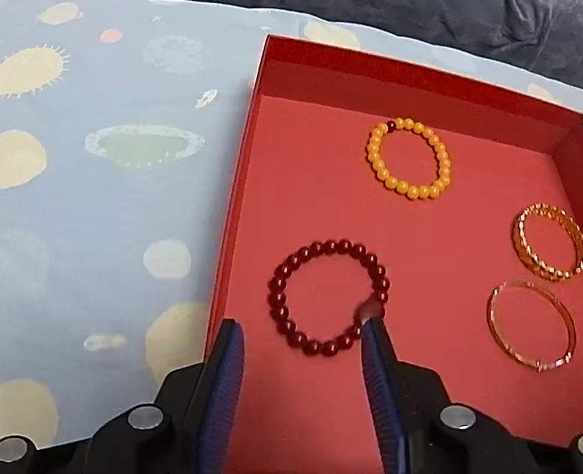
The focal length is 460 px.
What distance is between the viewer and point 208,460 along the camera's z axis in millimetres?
78

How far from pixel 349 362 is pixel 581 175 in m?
0.223

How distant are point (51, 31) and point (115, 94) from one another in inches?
4.46

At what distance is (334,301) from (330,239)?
33 mm

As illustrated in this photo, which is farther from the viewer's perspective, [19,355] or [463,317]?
[463,317]

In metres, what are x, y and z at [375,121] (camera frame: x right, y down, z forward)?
(0.058, -0.080, 0.308)

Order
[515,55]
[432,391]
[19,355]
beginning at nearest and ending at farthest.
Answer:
[432,391] → [19,355] → [515,55]

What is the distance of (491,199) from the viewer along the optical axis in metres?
0.287

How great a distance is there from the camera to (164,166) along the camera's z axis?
261 mm

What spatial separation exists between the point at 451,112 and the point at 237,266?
187mm

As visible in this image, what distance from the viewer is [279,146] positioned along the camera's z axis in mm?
280

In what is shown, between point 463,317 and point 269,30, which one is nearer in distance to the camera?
point 463,317

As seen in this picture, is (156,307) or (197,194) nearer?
(156,307)

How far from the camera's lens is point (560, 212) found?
0.923ft

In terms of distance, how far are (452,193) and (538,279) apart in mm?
79

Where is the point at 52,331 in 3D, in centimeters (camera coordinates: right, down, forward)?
(-11.2, 4.6, 19.4)

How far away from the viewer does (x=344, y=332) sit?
21.6 centimetres

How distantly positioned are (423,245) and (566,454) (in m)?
0.194

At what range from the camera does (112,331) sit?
20.1 cm

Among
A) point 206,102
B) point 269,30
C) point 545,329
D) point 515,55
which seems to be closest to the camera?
point 545,329

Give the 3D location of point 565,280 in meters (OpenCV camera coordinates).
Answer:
(0.175, 0.030, 0.258)

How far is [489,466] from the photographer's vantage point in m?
0.064

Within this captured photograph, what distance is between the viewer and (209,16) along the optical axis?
1.173 feet
